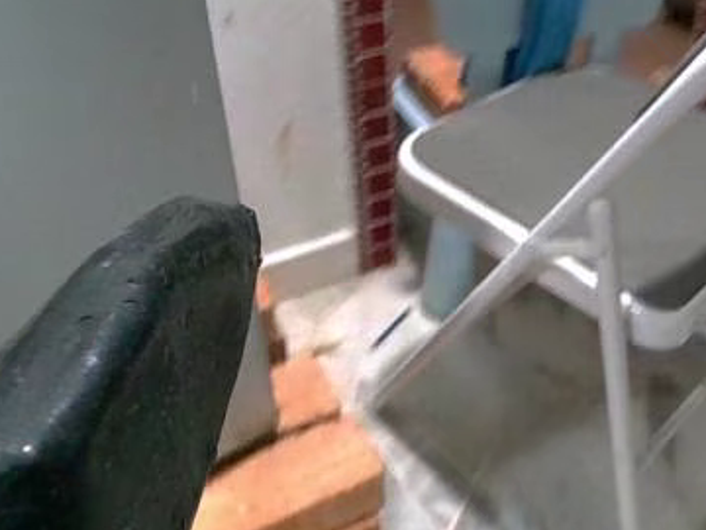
From the look of it, the spot at (587, 42) is 102.0 cm from the camera.
From the look of it, the spot at (348, 348) is 120.3 cm from the camera.
From the look of it, the spot at (373, 57) is 110.5 cm from the camera.
From the look of it, the spot at (677, 279) is 70.3 cm from the camera.
